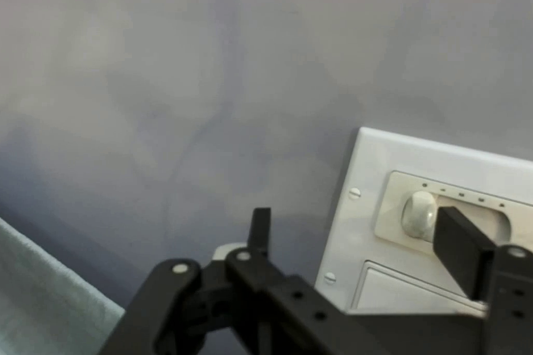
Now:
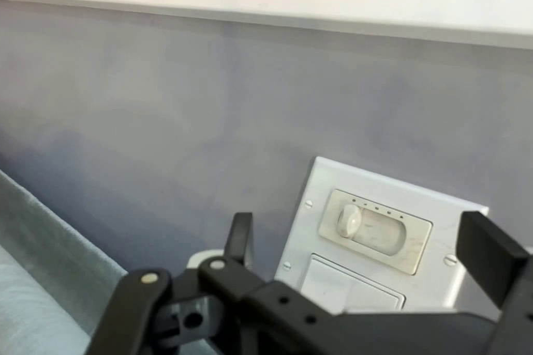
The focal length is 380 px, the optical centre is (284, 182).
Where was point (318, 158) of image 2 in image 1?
[363, 129]
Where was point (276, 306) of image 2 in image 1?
on the gripper
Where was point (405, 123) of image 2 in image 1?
[494, 72]
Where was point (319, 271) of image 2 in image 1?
[380, 285]
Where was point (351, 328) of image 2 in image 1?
on the gripper
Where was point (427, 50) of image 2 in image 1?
out of view
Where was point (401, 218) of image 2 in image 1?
[501, 207]
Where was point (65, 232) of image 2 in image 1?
[26, 249]
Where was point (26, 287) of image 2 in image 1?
out of view
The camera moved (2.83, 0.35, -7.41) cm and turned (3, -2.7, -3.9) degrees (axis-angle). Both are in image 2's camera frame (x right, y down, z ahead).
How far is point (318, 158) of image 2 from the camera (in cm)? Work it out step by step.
In image 1: (363, 129)
Lens distortion: small
Corrected for the turn = (363, 129) rotated by (-3, 2.7, 3.9) degrees = (384, 155)
Disparity in x = 384 - 318 = 66 px
Pixels from centre = 384 - 284 = 100 px
Depth = (focal length * move right - pixels from centre * move ahead) / disparity = (380 * 2.83 - 100 * (-7.41)) / 66 = (1075.4 - (-741)) / 66 = 1816.4 / 66 = 27.5 cm
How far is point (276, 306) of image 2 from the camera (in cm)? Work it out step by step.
In image 1: it moves with the camera, so can't triangulate
Estimated depth: about 8.9 cm
